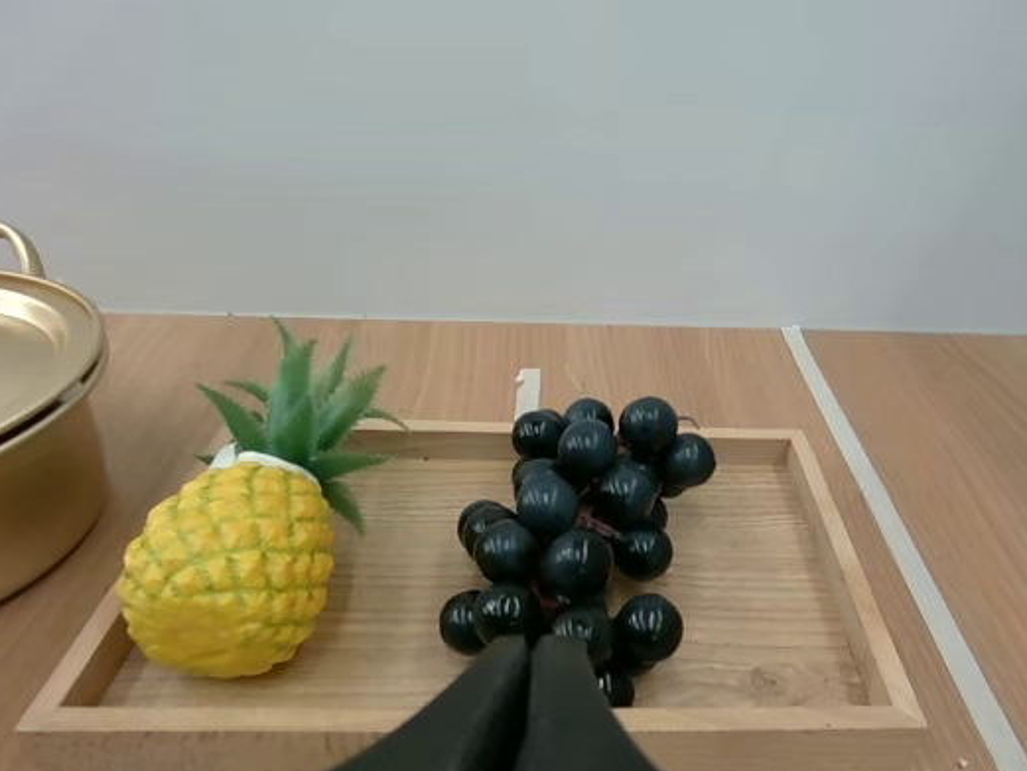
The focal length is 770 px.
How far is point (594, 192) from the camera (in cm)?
43.6
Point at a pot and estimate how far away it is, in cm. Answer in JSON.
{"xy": [48, 334], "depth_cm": 30.1}
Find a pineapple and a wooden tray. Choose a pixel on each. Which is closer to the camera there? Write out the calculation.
Pineapple: at (231, 562), depth ≈ 21.5 cm
Wooden tray: at (783, 685), depth ≈ 25.6 cm
Depths: 21.5 < 25.6
Answer: pineapple
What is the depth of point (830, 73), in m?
0.405
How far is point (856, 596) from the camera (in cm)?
27.1
